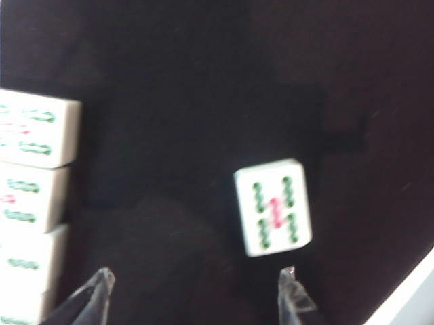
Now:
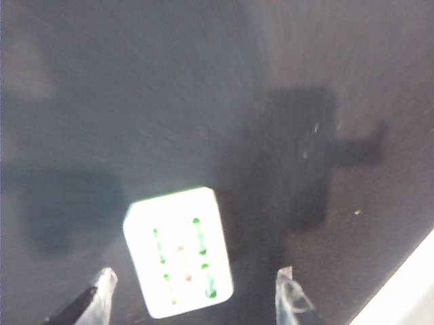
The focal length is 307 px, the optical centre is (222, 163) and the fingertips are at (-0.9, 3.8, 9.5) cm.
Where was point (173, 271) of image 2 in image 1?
[266, 218]
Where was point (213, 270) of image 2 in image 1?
[297, 220]
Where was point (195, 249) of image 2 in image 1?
[284, 202]
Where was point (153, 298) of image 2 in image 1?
[252, 240]
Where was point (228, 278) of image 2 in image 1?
[308, 227]
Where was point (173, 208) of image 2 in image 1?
[270, 171]
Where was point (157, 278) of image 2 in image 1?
[255, 223]
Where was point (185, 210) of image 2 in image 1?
[279, 173]
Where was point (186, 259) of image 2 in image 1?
[277, 210]
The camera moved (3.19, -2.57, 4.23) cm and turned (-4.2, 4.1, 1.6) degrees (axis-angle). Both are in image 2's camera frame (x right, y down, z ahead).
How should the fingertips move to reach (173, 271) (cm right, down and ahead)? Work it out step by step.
Same point in image 1: (266, 218)
Lens distortion: small
With the camera's turn undone = (266, 218) rotated by (4.2, -4.1, -1.6) degrees = (245, 194)
Shift in y = 194 - 271 = -77 px
Pixels from centre = 194 - 163 = 31 px
Depth = (focal length × move down - pixels from centre × move ahead) / shift = (307 × (-2.57) - 31 × 4.23) / (-77) = (-788.99 - 131.13) / (-77) = -920.12 / (-77) = 11.9 cm
Right of the camera = (x - centre x) × depth / focal length = (173 - 222) × 11.9 / 307 = -1.9 cm
Down from the camera = (y - centre y) × depth / focal length = (271 - 163) × 11.9 / 307 = 4.2 cm
Offset = (right, down, depth) - fingertips = (-1.9, 4.2, 11.9) - (-0.9, 3.8, 9.5) = (-1.0, 0.4, 2.4) cm
Between the fingers? no
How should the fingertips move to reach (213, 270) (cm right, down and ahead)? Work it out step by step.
Same point in image 1: (297, 220)
Lens distortion: small
With the camera's turn undone = (297, 220) rotated by (4.2, -4.1, -1.6) degrees = (275, 195)
Shift in y = 195 - 270 = -75 px
Pixels from centre = 195 - 163 = 32 px
Depth = (focal length × move down - pixels from centre × move ahead) / shift = (307 × (-2.57) - 32 × 4.23) / (-75) = (-788.99 - 135.36) / (-75) = -924.35 / (-75) = 12.3 cm
Right of the camera = (x - centre x) × depth / focal length = (213 - 222) × 12.3 / 307 = -0.4 cm
Down from the camera = (y - centre y) × depth / focal length = (270 - 163) × 12.3 / 307 = 4.3 cm
Offset = (right, down, depth) - fingertips = (-0.4, 4.3, 12.3) - (-0.9, 3.8, 9.5) = (0.5, 0.5, 2.8) cm
Between the fingers? no
